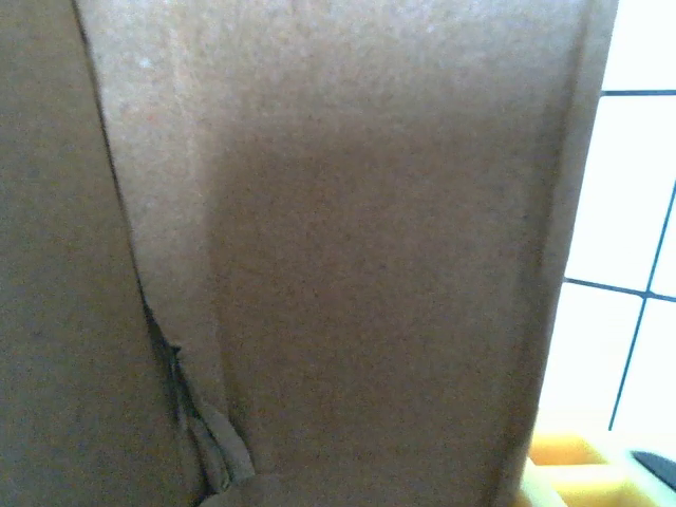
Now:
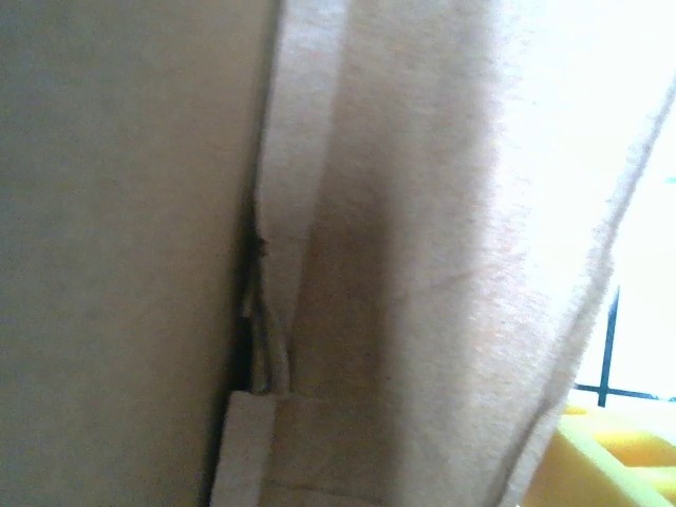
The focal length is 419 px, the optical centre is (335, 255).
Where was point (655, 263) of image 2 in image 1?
out of view
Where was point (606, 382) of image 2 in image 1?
[650, 288]
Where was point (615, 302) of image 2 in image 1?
[669, 212]
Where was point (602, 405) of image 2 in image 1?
[644, 309]
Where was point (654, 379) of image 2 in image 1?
out of view
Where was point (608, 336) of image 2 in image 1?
[659, 244]
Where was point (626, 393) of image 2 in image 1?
[669, 299]
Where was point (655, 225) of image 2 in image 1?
out of view
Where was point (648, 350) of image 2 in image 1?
out of view
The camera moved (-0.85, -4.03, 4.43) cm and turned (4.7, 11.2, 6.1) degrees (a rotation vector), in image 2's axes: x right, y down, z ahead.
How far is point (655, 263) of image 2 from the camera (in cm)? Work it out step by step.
In image 1: out of view, so can't triangulate
Depth ≈ 18.2 cm
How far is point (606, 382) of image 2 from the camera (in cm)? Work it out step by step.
In image 1: (650, 288)
Lens distortion: small
Without the rotation = (650, 288) rotated by (-4.7, -11.2, -6.1) degrees = (542, 291)
Parallax in y = 291 − 382 = -91 px
Pixels from centre = 291 − 255 = 36 px
Depth = (focal length × move down − pixels from centre × move ahead) ÷ parallax = (419 × (-4.03) − 36 × 4.43) ÷ (-91) = (-1688.57 − 159.48) ÷ (-91) = -1848.05 ÷ (-91) = 20.3 cm
